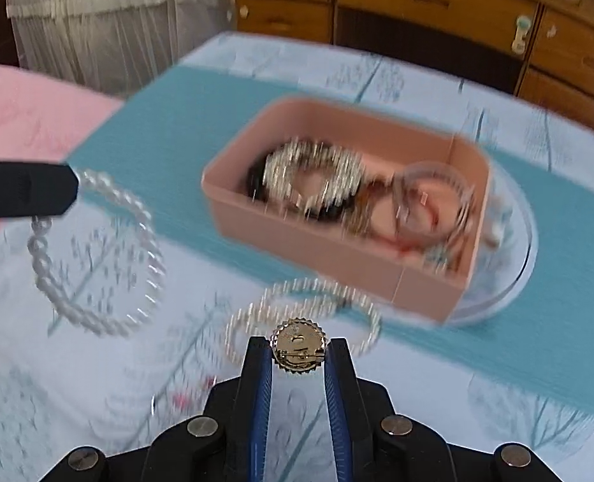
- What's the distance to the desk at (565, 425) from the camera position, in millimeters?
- 180 mm
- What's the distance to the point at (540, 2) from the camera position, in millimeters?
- 590 mm
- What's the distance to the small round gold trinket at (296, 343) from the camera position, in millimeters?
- 124 mm
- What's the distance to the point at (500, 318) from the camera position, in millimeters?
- 229 mm
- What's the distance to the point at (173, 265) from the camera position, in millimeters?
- 260 mm
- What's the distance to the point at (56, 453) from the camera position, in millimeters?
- 176 mm
